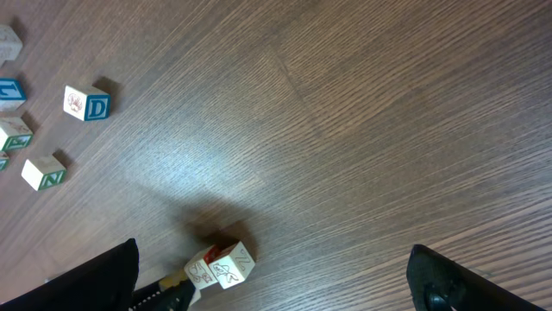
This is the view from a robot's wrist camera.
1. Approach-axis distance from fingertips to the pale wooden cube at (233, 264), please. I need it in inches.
Around 5.2 inches forward.
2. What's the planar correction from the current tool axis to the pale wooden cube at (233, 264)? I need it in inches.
It's 1.6 inches to the left and 5.5 inches down in the gripper's frame.
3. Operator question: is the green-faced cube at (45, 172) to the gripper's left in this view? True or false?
True
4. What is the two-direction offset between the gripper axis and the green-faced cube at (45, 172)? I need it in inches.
In the gripper's frame, pointing the fingers straight at the green-faced cube at (45, 172) calls for a shift of 11.2 inches to the left and 3.6 inches down.
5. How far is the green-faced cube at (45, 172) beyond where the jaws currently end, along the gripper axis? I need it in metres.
That'd be 0.229 metres.
